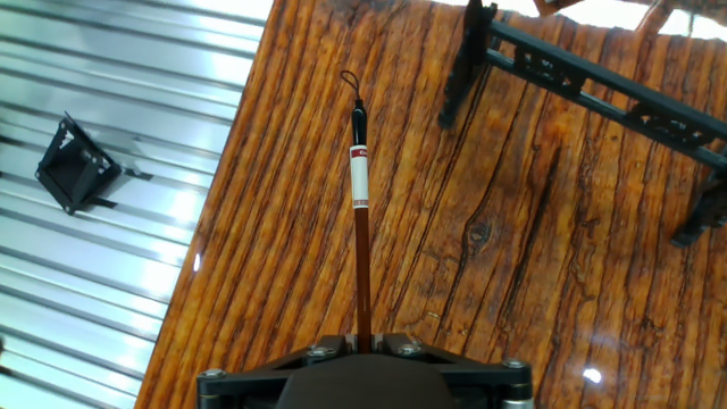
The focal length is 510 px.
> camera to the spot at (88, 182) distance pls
The depth is 21.7 inches.
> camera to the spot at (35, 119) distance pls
The depth is 23.5 inches.
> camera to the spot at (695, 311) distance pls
The depth is 18.4 inches.
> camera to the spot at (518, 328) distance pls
The depth is 19.1 inches.
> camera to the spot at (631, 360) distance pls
The depth is 18.3 inches.
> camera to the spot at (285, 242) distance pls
The depth is 20.9 inches.
